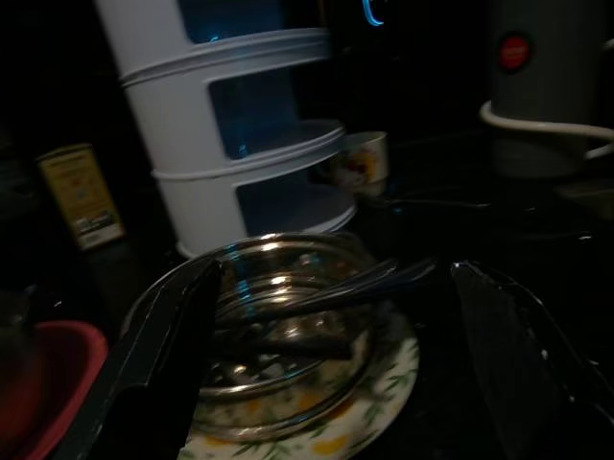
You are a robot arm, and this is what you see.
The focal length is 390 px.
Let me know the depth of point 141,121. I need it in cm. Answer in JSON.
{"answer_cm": 41.6}

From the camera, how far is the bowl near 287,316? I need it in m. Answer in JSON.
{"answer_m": 0.267}

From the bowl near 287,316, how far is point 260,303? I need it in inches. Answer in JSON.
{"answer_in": 1.7}

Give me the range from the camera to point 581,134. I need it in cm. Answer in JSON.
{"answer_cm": 46.3}

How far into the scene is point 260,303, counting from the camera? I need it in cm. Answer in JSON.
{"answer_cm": 30.5}

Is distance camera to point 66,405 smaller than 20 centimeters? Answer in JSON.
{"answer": false}

